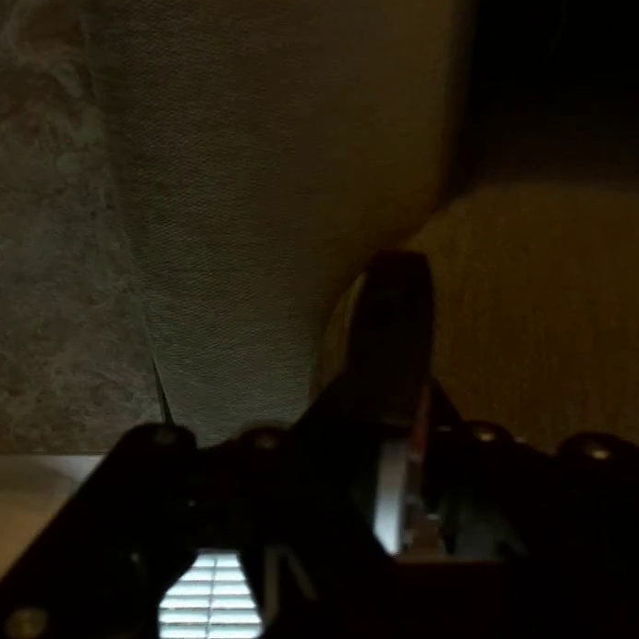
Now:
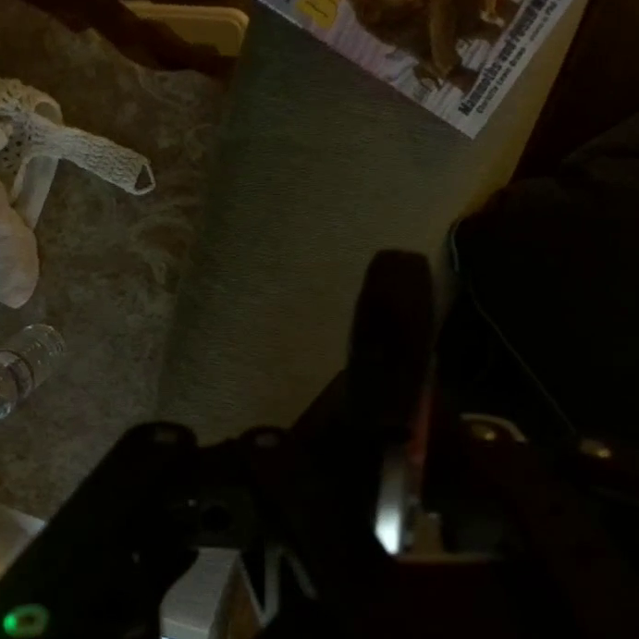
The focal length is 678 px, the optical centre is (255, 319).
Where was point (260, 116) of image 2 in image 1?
out of view
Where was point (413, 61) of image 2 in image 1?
out of view
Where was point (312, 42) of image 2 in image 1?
out of view
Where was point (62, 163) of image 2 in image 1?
out of view
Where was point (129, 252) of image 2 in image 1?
[18, 68]
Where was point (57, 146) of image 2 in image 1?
out of view
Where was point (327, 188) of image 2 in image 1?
out of view
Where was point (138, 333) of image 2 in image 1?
[79, 179]
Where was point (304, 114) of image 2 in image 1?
out of view
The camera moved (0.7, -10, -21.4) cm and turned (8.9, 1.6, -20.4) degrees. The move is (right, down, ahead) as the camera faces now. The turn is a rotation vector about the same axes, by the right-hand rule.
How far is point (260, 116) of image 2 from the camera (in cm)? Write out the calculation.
In image 1: out of view, so can't triangulate
Depth ≈ 60.6 cm
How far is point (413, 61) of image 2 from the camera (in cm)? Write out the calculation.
In image 1: out of view, so can't triangulate
Depth ≈ 55.4 cm
